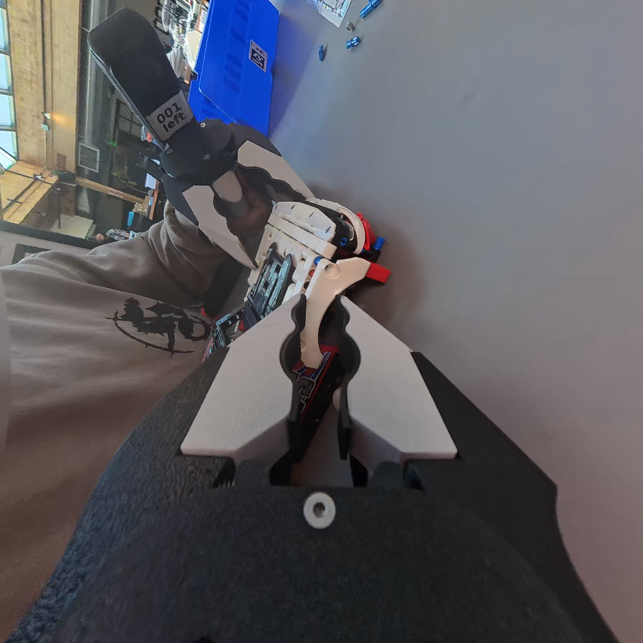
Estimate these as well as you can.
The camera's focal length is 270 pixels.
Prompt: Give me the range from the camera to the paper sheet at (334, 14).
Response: I'd estimate 29.3 cm.

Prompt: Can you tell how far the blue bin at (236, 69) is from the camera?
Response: Maybe 39.4 cm.

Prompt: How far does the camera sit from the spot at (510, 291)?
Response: Close to 11.2 cm.

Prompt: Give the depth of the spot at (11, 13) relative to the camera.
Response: I'd estimate 388.5 cm.

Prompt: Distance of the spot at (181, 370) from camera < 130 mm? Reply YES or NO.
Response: NO

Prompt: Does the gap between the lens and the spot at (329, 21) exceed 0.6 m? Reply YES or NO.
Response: NO

